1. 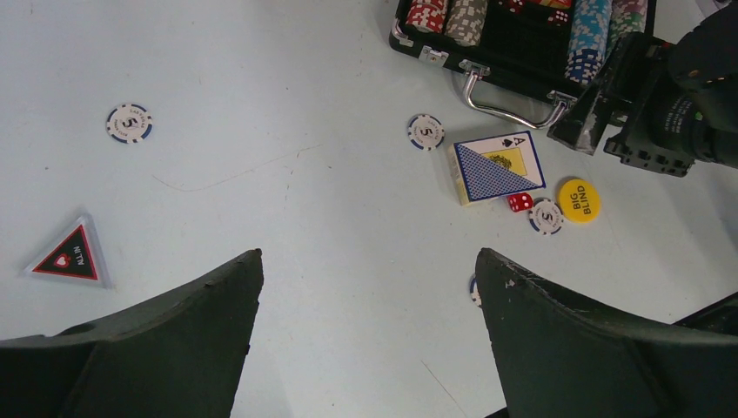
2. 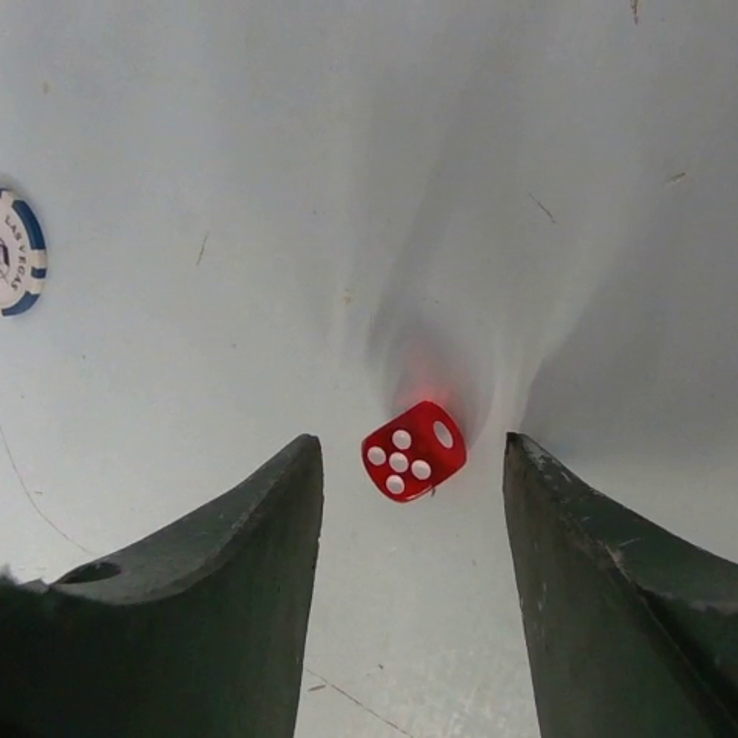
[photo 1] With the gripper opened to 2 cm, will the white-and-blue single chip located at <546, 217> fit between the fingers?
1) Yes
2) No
2
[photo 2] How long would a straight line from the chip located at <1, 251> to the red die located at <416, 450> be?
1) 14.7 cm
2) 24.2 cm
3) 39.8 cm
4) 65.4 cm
1
